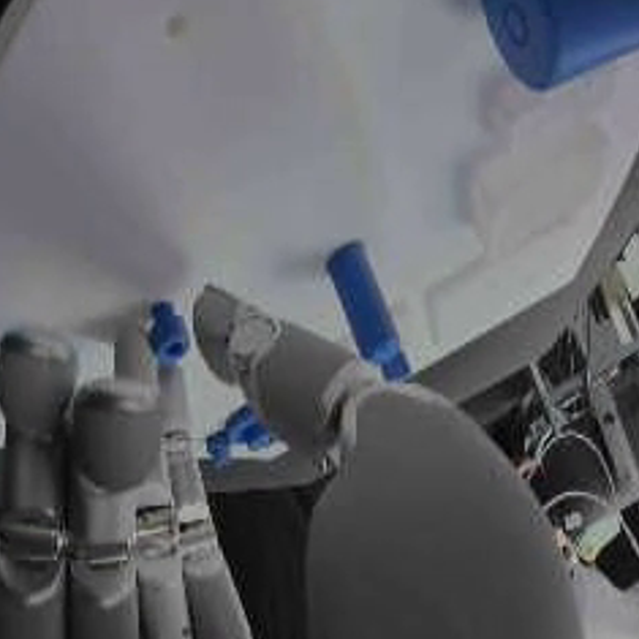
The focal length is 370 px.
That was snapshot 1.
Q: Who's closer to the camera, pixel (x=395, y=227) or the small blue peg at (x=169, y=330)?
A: Pretty sure it's the small blue peg at (x=169, y=330).
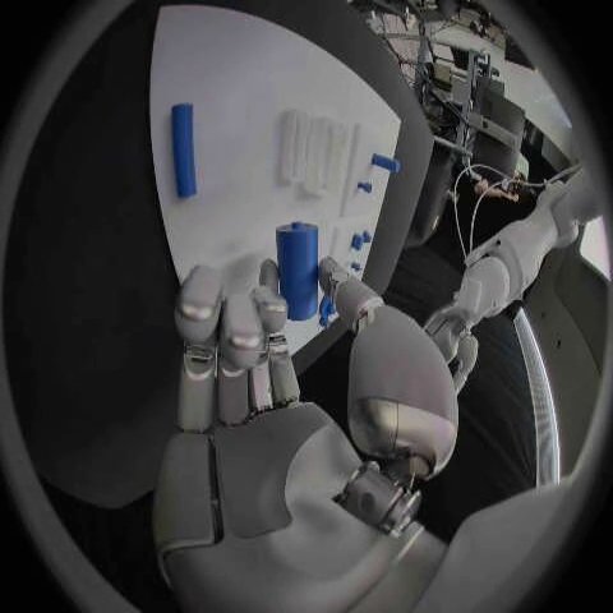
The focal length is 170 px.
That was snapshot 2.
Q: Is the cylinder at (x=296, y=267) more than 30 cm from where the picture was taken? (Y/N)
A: N
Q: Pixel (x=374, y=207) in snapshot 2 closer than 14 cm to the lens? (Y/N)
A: N
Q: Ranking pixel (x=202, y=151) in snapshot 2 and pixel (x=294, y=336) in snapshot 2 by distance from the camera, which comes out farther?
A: Pixel (x=294, y=336) in snapshot 2, I'd say.
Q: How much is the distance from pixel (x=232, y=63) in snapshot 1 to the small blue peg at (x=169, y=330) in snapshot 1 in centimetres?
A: Somewhere around 7.2 cm.
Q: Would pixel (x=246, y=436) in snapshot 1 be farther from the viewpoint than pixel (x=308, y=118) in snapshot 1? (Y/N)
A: Y
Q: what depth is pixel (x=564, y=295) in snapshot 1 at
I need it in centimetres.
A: It's about 39.2 cm away.
